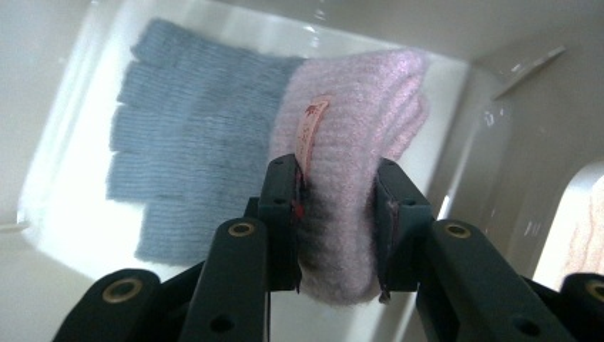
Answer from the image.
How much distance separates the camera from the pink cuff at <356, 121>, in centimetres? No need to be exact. I'd say 9 centimetres.
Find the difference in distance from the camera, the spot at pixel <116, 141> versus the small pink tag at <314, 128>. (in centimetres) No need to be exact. Close to 6 centimetres.
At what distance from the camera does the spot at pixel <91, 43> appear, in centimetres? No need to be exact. Approximately 19 centimetres.
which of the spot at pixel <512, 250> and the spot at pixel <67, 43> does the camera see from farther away The more distant is the spot at pixel <67, 43>.
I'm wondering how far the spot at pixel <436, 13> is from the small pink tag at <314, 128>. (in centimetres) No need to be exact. Just about 10 centimetres.
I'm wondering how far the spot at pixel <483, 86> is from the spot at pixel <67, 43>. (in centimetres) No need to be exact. approx 23 centimetres
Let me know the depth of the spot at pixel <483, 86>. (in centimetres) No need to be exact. The spot at pixel <483, 86> sits about 14 centimetres away.
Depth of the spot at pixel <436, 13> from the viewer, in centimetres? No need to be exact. Around 15 centimetres.
